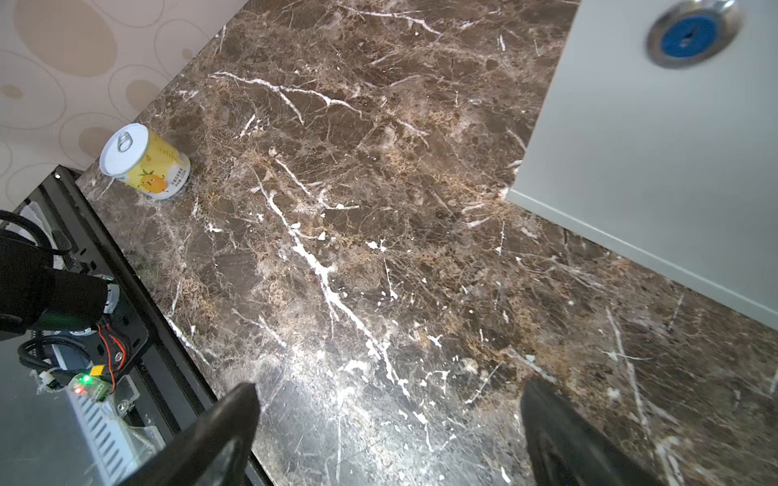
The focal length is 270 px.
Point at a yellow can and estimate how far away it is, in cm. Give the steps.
Location: (139, 159)
Opposite edges: (133, 187), (158, 136)
Apparent span = sqrt((158 - 133)^2 + (187 - 136)^2) = 57 px
Real span ≈ 7.0 cm
Distance from the camera = focal length * real span / apparent span = 270 * 7.0 / 57 = 33.2 cm
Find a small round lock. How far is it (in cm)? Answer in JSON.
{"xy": [695, 29], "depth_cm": 10.3}
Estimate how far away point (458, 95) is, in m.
0.338
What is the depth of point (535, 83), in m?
0.319
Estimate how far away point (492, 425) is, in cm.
22.4
